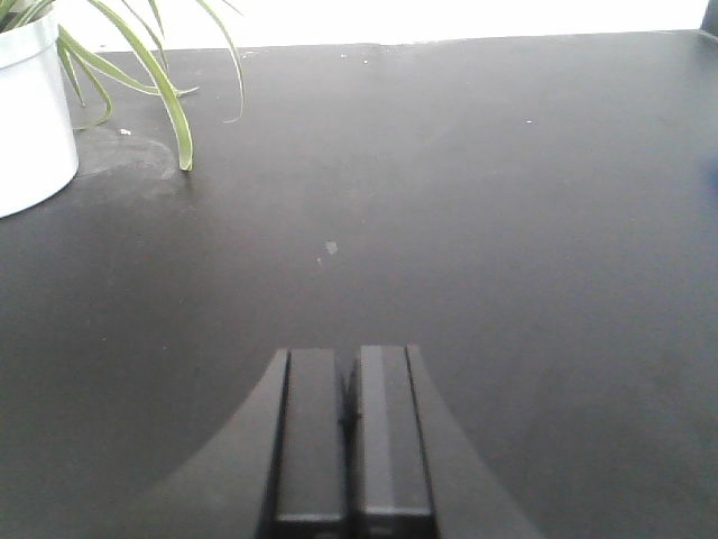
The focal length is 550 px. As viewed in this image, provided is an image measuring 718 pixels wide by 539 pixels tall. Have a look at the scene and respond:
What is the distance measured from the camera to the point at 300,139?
0.520m

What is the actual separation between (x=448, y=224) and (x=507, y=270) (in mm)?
62

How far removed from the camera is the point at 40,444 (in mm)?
262

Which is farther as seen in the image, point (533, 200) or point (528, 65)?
point (528, 65)

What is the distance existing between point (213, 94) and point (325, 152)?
20.4cm

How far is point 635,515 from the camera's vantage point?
22.4 centimetres

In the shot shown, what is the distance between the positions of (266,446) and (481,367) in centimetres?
22.3

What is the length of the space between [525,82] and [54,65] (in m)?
0.469

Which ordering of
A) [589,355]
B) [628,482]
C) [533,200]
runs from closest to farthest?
[628,482] < [589,355] < [533,200]

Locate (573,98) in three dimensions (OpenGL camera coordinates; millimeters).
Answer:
(237, 156, -575)

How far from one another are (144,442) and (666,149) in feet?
1.511

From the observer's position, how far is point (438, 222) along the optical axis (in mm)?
399

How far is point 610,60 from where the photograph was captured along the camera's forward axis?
66.6 centimetres

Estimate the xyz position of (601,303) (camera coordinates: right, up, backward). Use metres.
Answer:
(0.149, -0.032, -0.324)

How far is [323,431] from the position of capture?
92mm

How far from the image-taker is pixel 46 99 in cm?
41.5

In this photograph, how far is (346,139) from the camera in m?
0.519

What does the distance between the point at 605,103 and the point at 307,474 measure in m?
0.573

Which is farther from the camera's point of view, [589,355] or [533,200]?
[533,200]

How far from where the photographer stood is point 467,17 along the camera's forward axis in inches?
29.63

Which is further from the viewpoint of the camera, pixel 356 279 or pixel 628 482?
pixel 356 279

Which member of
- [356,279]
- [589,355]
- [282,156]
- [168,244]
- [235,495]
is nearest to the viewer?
[235,495]

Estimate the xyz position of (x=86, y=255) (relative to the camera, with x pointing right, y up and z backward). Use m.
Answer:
(-0.179, -0.005, -0.383)
